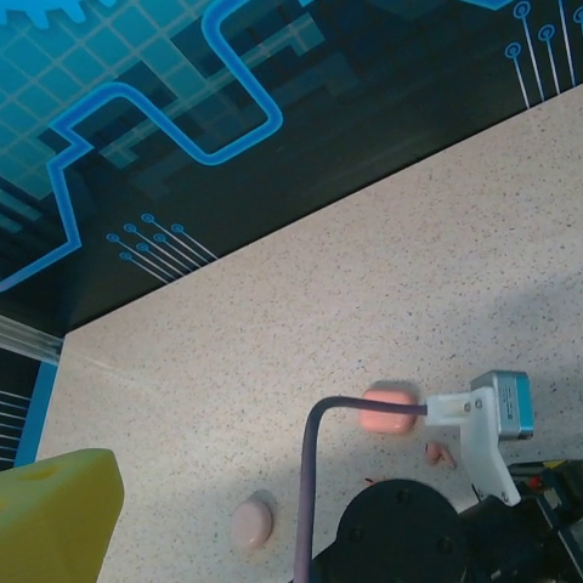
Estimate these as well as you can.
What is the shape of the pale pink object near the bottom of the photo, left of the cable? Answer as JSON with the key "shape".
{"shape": "round"}
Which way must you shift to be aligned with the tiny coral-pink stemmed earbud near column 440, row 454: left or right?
right
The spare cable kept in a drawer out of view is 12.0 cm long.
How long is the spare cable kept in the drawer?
The spare cable is 12.0 cm long.
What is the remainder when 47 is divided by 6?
The remainder is 5.
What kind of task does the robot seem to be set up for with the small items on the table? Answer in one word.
Manipulation
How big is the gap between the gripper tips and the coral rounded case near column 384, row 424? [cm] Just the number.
39.5
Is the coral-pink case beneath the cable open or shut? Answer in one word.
Shut
